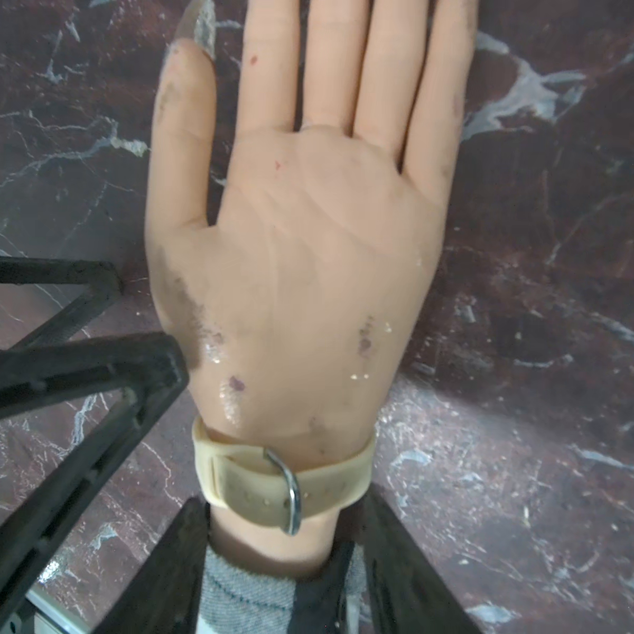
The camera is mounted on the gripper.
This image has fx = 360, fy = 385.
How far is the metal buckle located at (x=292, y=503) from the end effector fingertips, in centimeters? Looks like 0.4 centimeters.
